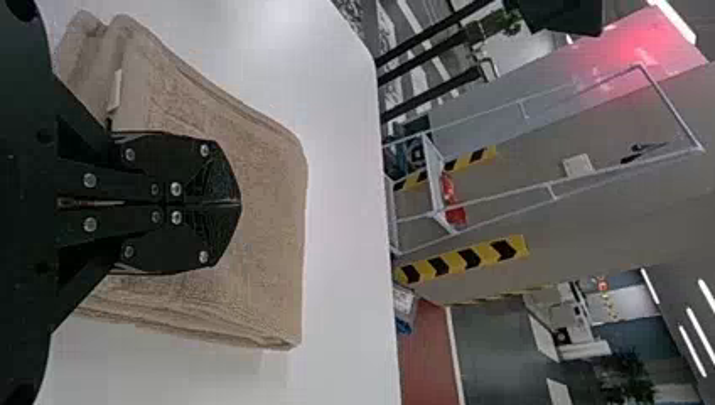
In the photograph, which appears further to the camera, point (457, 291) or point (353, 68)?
point (457, 291)

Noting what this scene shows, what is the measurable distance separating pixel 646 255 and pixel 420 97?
1561 millimetres

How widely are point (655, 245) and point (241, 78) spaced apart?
232.7cm

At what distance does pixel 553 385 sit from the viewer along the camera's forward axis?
19.108 feet

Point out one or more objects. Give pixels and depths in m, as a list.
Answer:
- small white tag (117,91): 0.204 m

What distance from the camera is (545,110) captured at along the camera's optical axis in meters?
2.128

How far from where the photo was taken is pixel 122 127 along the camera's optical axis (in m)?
0.203

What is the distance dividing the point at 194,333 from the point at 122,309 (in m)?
0.050

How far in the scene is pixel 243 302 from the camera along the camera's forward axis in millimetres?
229

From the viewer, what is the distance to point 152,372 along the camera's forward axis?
0.208m

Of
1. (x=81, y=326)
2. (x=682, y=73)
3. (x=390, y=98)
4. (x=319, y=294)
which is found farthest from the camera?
(x=390, y=98)

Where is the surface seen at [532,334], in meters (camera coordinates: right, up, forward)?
(2.599, -2.061, 5.596)

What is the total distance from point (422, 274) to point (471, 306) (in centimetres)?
157.2

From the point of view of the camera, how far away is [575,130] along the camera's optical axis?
2.012 m

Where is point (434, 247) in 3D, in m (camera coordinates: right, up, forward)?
(0.421, -0.273, 2.166)

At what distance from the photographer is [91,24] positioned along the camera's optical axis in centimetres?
22.1

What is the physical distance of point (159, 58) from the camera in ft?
0.766

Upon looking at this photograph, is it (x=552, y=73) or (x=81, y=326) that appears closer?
(x=81, y=326)
